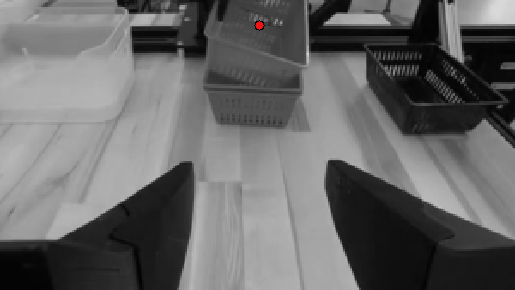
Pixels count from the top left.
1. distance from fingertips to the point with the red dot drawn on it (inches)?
14.8
